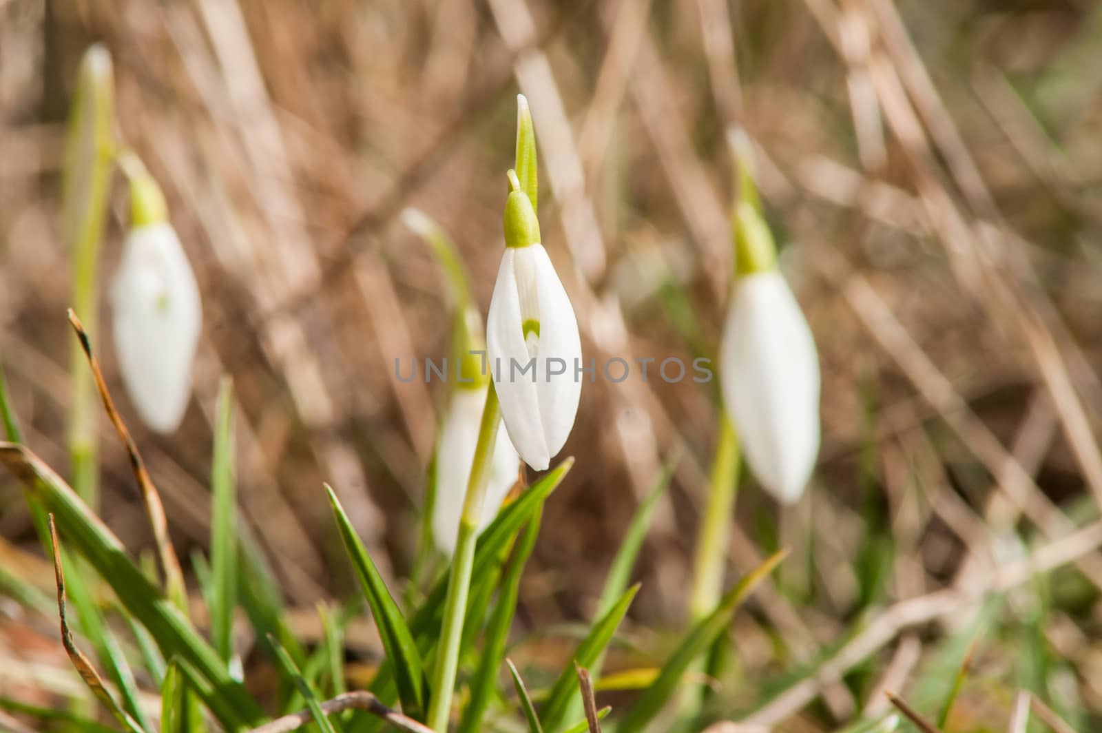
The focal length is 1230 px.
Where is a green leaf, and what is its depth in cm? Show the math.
Pixel: (224, 527)
Opposite edges: (224, 377), (224, 659)
Size in the image = 659 - 377 = 282 px
Actual size ≈ 2.8 cm
Distance from the camera = focal length * actual size / size in the image = 1230 * 2.8 / 282 = 12.2 cm
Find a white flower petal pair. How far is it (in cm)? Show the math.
Pixel: (771, 383)
Opposite edges: (758, 273), (787, 501)
Size in the image = sqrt((787 - 758)^2 + (501 - 273)^2) = 230 px
Actual size ≈ 2.4 cm
Distance from the camera = focal length * actual size / size in the image = 1230 * 2.4 / 230 = 12.8 cm
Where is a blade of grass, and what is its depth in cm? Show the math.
Pixel: (141, 479)
Opposite edges: (71, 308), (185, 615)
Size in the image = sqrt((185 - 71)^2 + (615 - 308)^2) = 327 px
Actual size ≈ 3.0 cm
Distance from the camera = focal length * actual size / size in the image = 1230 * 3.0 / 327 = 11.3 cm
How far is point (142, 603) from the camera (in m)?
0.109
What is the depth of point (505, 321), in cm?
9.2
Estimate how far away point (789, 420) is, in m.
0.128
